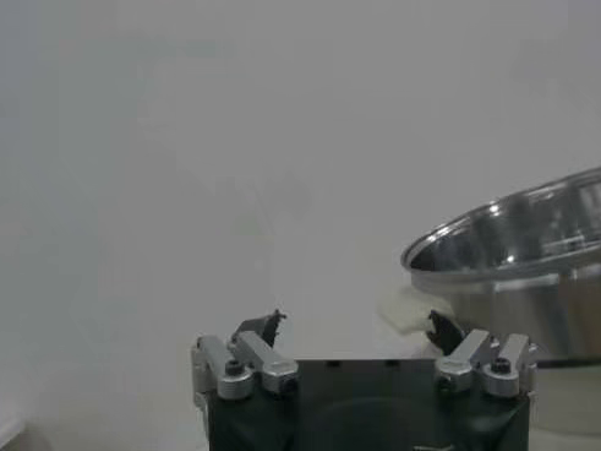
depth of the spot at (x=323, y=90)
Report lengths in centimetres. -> Roughly 60.8 cm from the viewpoint.
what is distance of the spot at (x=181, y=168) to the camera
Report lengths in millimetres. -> 601 mm.
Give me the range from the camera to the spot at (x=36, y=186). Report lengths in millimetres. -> 592 mm, roughly.
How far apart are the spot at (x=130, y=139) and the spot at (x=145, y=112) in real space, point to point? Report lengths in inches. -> The distance is about 1.7 in.
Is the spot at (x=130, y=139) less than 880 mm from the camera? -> Yep
